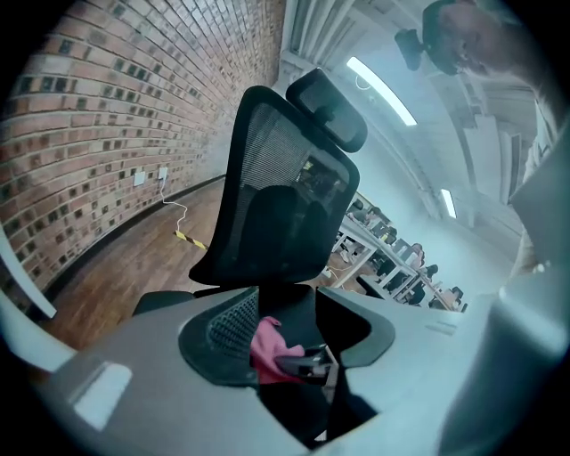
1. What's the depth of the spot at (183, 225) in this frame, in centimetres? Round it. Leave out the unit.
102
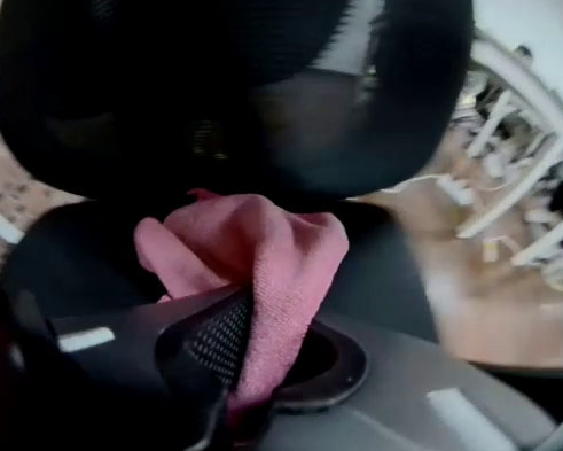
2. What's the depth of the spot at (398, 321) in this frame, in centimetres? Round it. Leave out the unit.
11
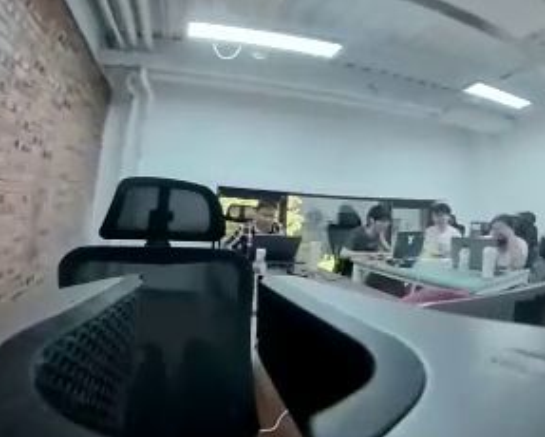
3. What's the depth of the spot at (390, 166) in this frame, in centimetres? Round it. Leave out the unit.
394
